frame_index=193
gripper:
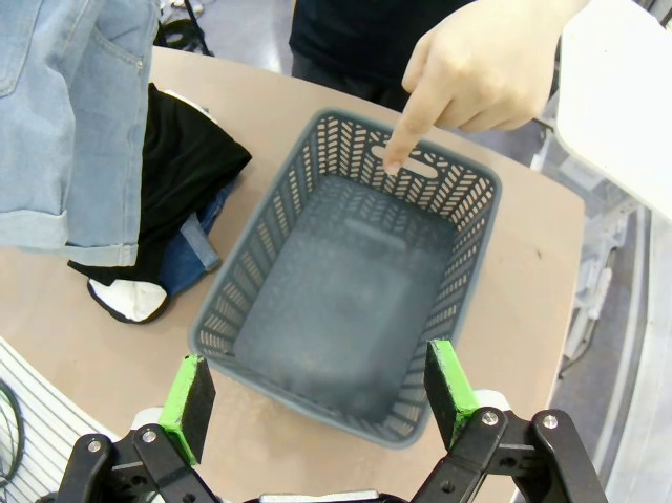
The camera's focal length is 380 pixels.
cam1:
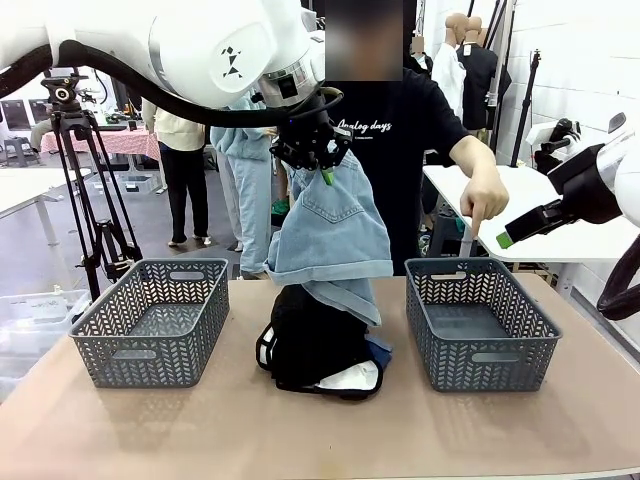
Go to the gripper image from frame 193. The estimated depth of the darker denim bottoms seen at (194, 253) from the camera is 44 centimeters.
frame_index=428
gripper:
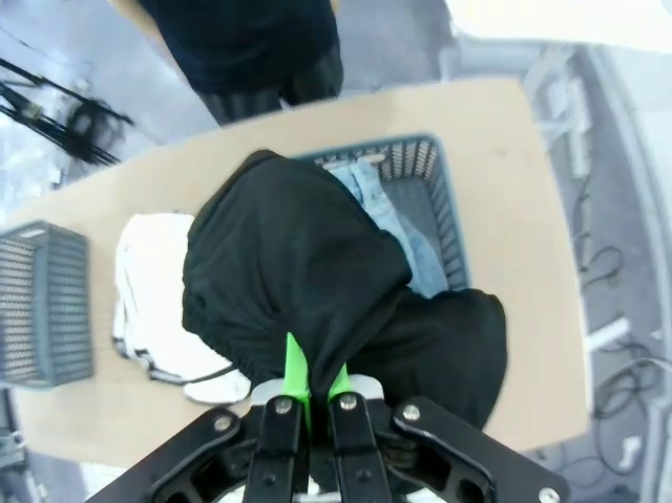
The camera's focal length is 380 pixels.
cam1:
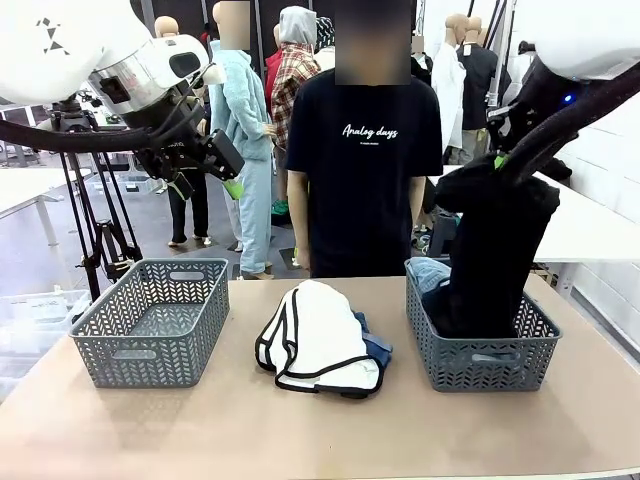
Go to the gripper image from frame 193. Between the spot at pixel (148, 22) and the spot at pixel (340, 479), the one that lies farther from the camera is the spot at pixel (340, 479).
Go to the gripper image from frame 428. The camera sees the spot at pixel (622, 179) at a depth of 130 centimeters.
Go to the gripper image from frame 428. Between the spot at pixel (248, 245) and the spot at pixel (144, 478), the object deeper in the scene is the spot at pixel (248, 245).
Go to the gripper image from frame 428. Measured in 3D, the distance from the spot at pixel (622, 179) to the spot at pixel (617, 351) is 74 centimeters.
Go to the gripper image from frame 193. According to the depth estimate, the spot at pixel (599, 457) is 117 centimeters from the camera.
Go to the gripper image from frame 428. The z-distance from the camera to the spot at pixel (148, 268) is 52 centimeters.
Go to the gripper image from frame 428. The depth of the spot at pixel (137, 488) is 7 centimeters.
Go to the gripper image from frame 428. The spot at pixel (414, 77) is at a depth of 152 centimeters.
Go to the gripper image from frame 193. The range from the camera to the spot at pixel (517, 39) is 19 centimeters.
